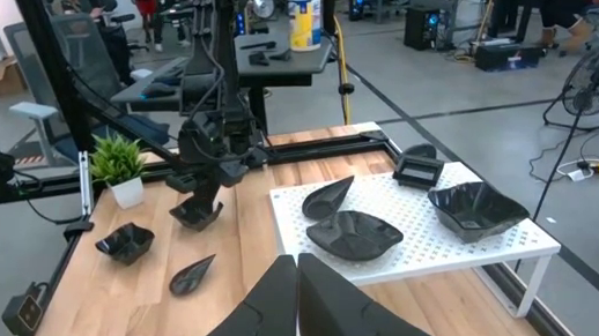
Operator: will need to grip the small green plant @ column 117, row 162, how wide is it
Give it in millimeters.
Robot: 105 millimeters
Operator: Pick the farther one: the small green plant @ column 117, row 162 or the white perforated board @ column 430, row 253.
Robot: the small green plant
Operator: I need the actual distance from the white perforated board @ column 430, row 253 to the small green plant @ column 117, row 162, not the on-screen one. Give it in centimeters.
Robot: 62.5 centimeters
